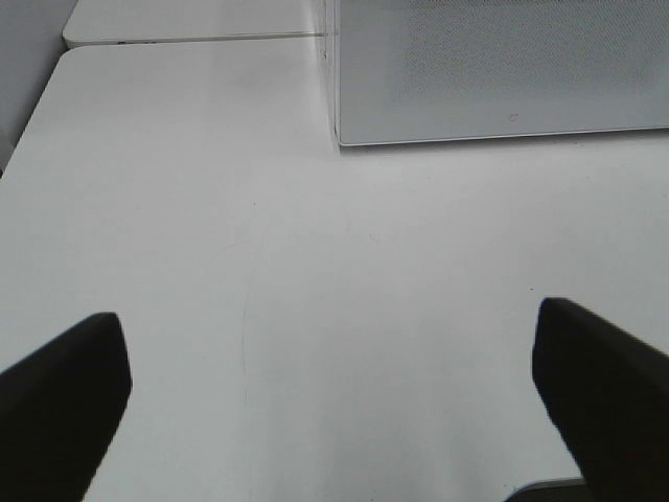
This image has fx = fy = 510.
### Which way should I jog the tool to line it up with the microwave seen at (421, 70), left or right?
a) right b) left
a

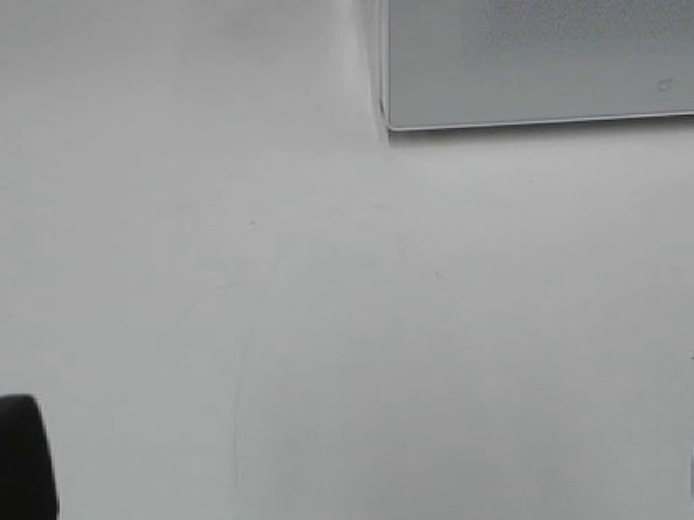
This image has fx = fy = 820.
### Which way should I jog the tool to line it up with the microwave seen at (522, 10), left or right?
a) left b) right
b

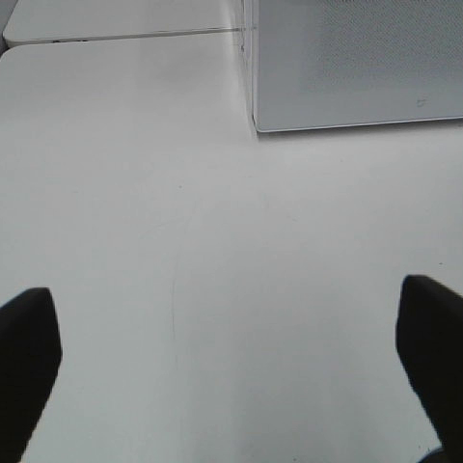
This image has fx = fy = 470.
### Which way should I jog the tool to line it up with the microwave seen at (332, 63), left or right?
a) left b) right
b

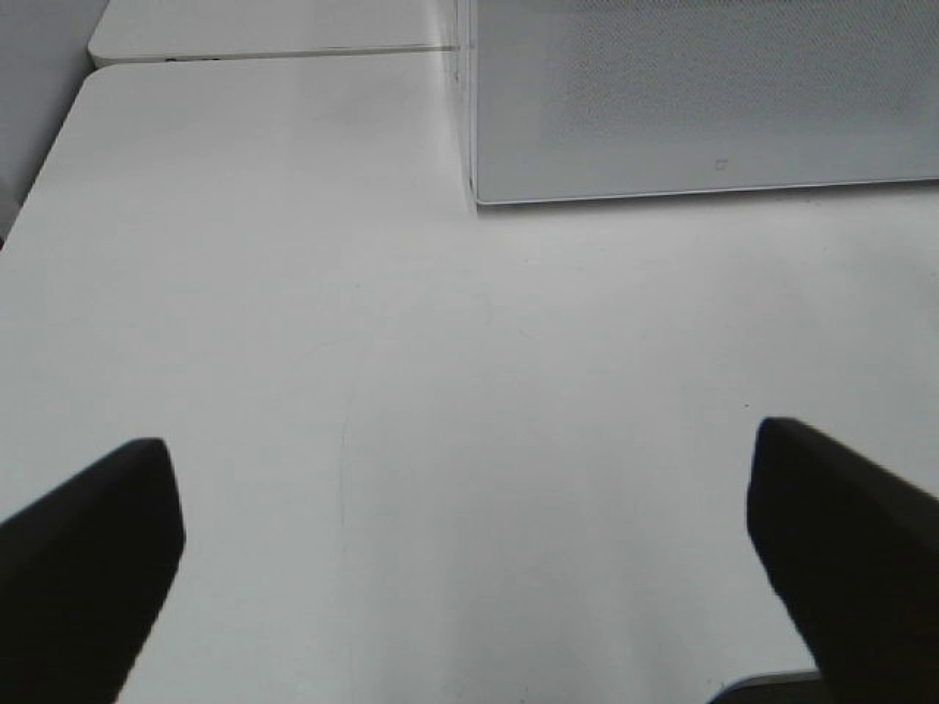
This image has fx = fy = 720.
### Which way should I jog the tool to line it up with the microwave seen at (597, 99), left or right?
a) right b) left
a

